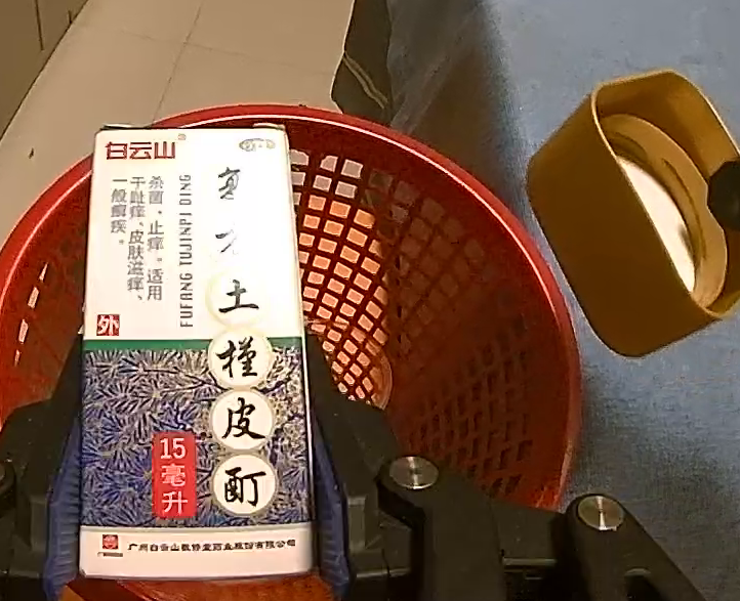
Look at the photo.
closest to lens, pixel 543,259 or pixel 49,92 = pixel 543,259
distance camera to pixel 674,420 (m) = 0.239
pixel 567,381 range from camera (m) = 0.216
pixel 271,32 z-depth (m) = 1.343
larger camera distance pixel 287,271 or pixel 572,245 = pixel 572,245
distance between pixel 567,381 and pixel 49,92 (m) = 1.205
